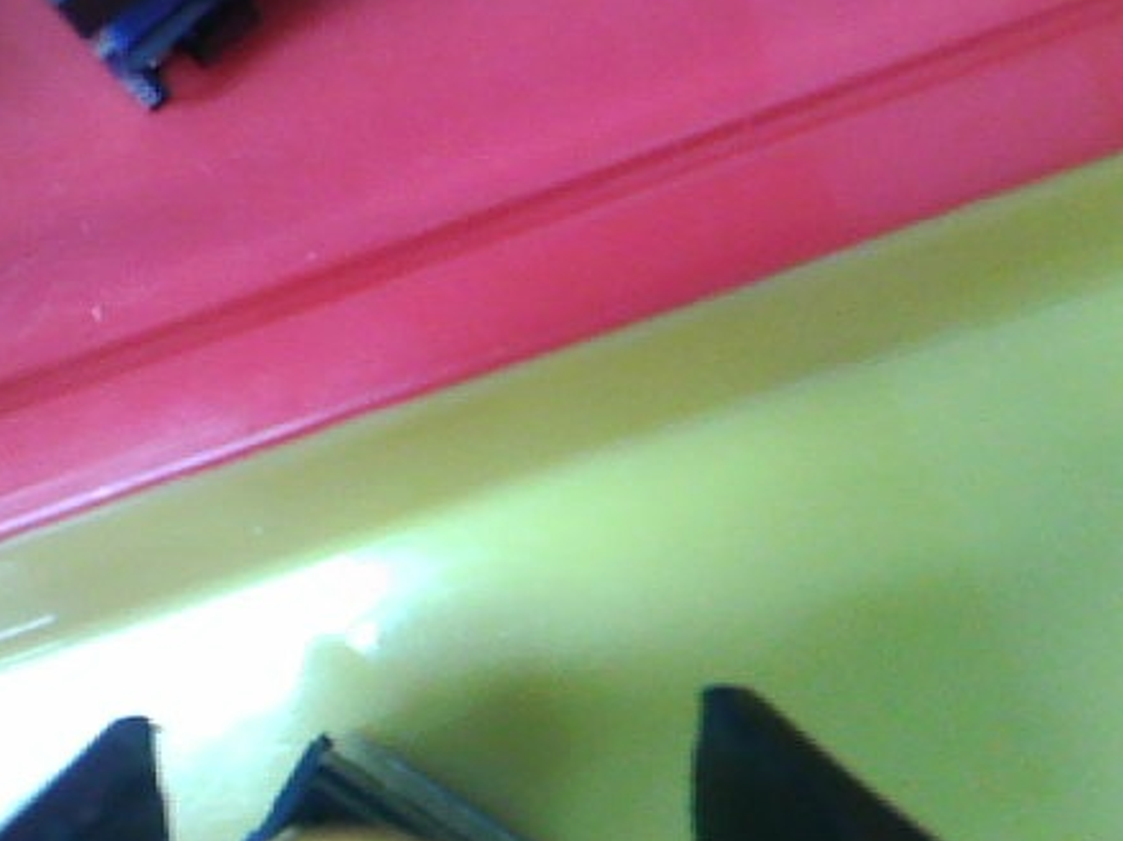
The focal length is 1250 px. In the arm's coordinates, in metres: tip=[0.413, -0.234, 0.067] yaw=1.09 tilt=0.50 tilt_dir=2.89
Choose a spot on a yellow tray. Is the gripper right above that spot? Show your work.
Yellow tray: pixel (914, 486)
Going straight down, the gripper lands at: (443, 799)
Offset right in the image ≈ 0.058 m
Offset up in the image ≈ 0.032 m
Image right, in the arm's axes = (cos(yaw), sin(yaw)) = (cos(1.09), sin(1.09)) = (0.462, 0.887)
Image up, in the arm's axes = (-sin(yaw), cos(yaw)) = (-0.887, 0.462)
Move = offset right · image right + offset up · image up = 0.058 · (0.462, 0.887) + 0.032 · (-0.887, 0.462) = (-0.002, 0.066) m
Goal = tip + move = (0.413, -0.234) + (-0.002, 0.066) = (0.411, -0.168) m
Distance to move = √((-0.002)² + 0.066²) = 0.066 m
Lined up (within 0.02 m)? 0.066 ≥ 0.02, so no
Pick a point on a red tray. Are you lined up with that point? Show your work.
Red tray: pixel (556, 108)
Going straight down, the gripper lands at: (443, 799)
Offset right in the image ≈ 0.013 m
Offset up in the image ≈ 0.087 m
Image right, in the arm's axes = (cos(yaw), sin(yaw)) = (cos(1.09), sin(1.09)) = (0.462, 0.887)
Image up, in the arm's axes = (-sin(yaw), cos(yaw)) = (-0.887, 0.462)
Move = offset right · image right + offset up · image up = 0.013 · (0.462, 0.887) + 0.087 · (-0.887, 0.462) = (-0.071, 0.052) m
Goal = tip + move = (0.413, -0.234) + (-0.071, 0.052) = (0.342, -0.182) m
Distance to move = √((-0.071)² + 0.052²) = 0.088 m
Lined up (within 0.02 m)? 0.088 ≥ 0.02, so no
